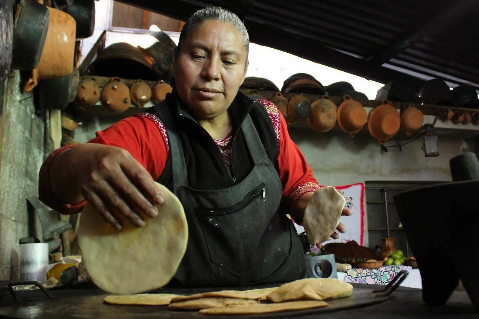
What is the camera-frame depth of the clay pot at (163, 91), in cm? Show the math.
Edge pixels: (168, 83), (153, 100)
Physical size across the line of sight ≈ 24.5 cm
Apparent size = √((168 - 153)² + (100 - 83)²) = 23 px
Focal length ≈ 450 px
Depth = focal length × physical size / apparent size = 450 × 24.5 / 23 = 479.3 cm
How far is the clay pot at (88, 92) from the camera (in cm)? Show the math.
Edge pixels: (88, 78), (88, 105)
Physical size across the line of sight ≈ 28.2 cm
Apparent size = 105 - 78 = 27 px
Depth = focal length × physical size / apparent size = 450 × 28.2 / 27 = 470.0 cm
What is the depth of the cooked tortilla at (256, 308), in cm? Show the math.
Edge pixels: (199, 312), (328, 304)
Physical size across the line of sight ≈ 24.6 cm
Apparent size = √((328 - 199)² + (312 - 304)²) = 129 px
Depth = focal length × physical size / apparent size = 450 × 24.6 / 129 = 85.8 cm
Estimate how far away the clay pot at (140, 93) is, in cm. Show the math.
Edge pixels: (140, 80), (140, 107)
Physical size across the line of sight ≈ 29.3 cm
Apparent size = 107 - 80 = 27 px
Depth = focal length × physical size / apparent size = 450 × 29.3 / 27 = 488.3 cm
